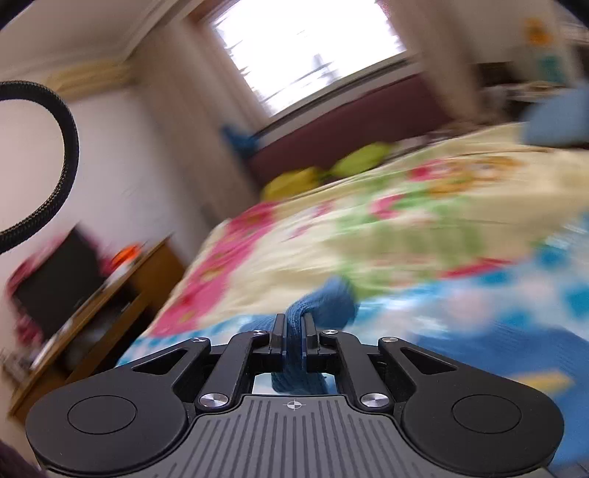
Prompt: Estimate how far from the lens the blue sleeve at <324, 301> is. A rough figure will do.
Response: 15 centimetres

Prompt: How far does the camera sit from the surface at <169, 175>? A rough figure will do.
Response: 212 centimetres

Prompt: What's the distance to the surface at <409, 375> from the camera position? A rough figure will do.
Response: 6 centimetres

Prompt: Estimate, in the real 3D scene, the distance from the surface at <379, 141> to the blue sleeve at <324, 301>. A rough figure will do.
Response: 183 centimetres

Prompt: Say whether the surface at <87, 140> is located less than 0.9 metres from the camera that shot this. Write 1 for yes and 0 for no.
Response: 0

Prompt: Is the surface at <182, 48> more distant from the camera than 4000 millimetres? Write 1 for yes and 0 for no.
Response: 0

